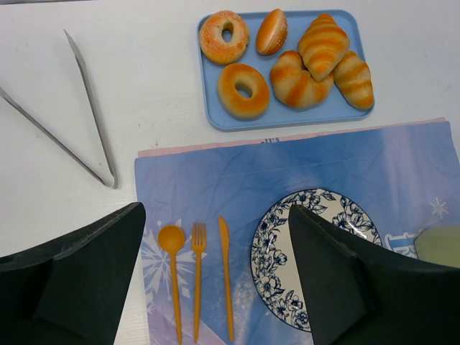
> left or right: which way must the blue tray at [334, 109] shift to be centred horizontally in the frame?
left
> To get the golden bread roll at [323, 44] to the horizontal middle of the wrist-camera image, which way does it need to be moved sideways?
left
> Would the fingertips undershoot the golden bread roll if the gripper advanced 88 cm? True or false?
False.
